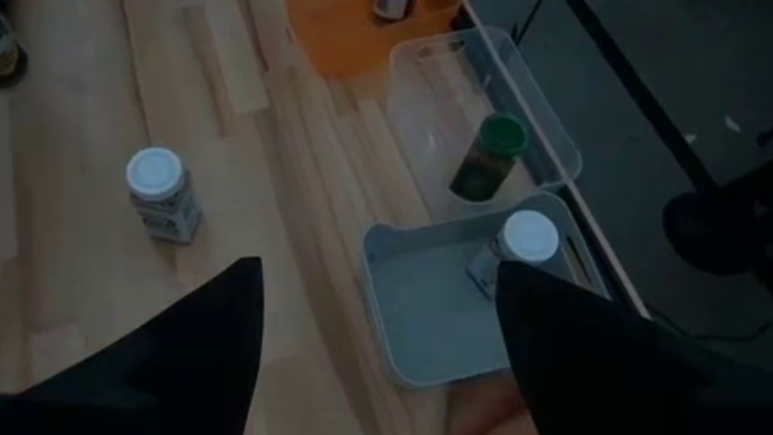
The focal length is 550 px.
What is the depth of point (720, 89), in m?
1.77
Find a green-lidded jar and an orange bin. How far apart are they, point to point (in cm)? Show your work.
Green-lidded jar: pixel (497, 144), depth ≈ 48.2 cm
Orange bin: pixel (345, 40), depth ≈ 66.0 cm
Difference in the image plane ≈ 19.2 cm
Depth difference = 66.0 − 48.2 = 17.8 cm
Distance = √(difference in the image plane² + depth difference²) = √(19.2² + 17.8²) = 26.2 cm
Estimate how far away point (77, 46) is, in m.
0.63
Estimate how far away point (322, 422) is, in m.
0.47
